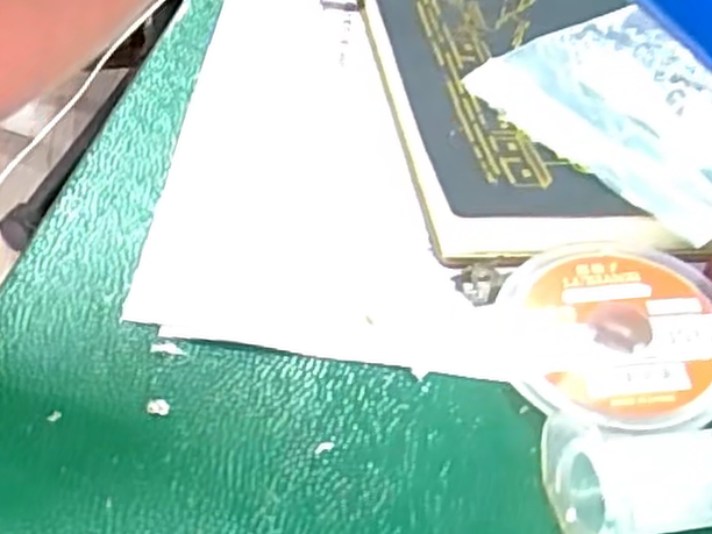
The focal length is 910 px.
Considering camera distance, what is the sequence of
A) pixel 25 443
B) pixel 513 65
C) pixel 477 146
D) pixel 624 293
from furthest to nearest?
pixel 513 65
pixel 477 146
pixel 624 293
pixel 25 443

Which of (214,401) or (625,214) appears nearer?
(214,401)

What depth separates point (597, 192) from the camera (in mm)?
228

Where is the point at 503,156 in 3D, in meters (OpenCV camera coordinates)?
(0.038, -0.028, 0.237)

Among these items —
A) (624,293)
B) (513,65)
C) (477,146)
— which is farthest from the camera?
(513,65)

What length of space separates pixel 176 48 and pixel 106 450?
0.138 m

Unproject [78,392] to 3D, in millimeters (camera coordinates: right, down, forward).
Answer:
(-57, 26, 185)

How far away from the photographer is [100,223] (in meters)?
0.219

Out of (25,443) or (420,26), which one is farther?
(420,26)

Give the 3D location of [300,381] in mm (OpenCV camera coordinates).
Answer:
(-12, 25, 196)

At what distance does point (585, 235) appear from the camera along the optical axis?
22.5 centimetres

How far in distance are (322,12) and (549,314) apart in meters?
0.141

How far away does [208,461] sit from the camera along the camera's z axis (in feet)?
0.590

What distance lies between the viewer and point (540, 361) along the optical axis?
0.203 m

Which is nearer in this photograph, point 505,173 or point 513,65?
point 505,173

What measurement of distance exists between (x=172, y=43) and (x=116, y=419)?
0.132 meters

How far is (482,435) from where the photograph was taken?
0.195 meters

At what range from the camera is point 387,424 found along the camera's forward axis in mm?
193

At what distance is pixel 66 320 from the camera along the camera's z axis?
0.651 feet

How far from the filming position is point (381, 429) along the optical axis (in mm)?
191

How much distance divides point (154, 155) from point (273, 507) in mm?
106

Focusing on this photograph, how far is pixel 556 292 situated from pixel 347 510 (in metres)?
0.074

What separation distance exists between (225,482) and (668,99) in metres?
0.173
